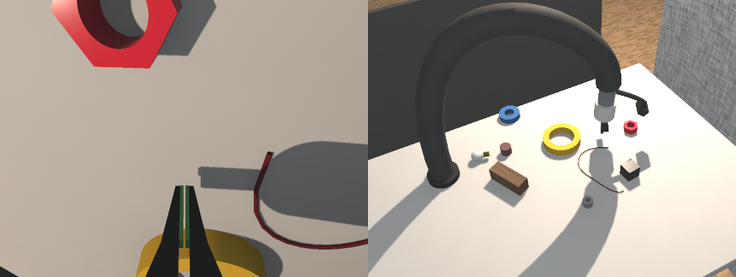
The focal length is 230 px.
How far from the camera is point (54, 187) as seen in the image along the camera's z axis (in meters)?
0.167

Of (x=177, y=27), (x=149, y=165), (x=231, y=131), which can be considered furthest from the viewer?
(x=149, y=165)

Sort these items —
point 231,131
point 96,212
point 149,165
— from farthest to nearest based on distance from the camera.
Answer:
point 96,212
point 149,165
point 231,131

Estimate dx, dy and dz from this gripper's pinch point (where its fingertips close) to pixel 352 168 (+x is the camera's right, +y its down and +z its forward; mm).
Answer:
(99, -11, 3)

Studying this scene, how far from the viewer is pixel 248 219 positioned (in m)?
0.170

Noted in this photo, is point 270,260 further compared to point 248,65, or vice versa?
point 270,260

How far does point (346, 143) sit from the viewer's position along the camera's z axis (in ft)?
0.411

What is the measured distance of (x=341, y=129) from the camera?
121 mm

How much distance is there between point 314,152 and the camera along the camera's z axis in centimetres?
13.0

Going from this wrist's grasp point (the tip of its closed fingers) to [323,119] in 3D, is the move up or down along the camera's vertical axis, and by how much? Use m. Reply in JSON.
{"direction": "up", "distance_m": 0.039}

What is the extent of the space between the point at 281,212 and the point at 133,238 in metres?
0.124

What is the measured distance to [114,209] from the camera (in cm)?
17.7

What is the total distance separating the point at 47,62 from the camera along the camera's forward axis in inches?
4.44

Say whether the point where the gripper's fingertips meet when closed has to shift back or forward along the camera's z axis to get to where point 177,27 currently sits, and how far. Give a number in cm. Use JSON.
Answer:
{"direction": "back", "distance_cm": 3.3}

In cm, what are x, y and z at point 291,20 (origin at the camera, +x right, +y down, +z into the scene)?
(4.4, -4.8, 9.4)

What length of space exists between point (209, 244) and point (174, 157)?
0.078 metres

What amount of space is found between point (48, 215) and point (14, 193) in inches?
1.23

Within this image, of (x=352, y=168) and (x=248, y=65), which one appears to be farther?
(x=352, y=168)

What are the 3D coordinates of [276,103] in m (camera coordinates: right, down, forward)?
(0.046, -0.017, 0.115)

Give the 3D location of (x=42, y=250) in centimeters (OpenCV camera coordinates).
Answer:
(-13.9, 11.0, 22.5)

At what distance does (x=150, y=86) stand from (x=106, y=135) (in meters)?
0.043

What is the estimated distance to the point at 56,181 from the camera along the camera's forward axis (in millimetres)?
164

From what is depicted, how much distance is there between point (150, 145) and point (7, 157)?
10.0 cm

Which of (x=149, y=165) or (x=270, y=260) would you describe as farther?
(x=270, y=260)

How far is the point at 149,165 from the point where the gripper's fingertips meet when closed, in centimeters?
3.0

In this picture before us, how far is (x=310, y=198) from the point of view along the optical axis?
153 millimetres

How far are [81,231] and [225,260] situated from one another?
124 mm
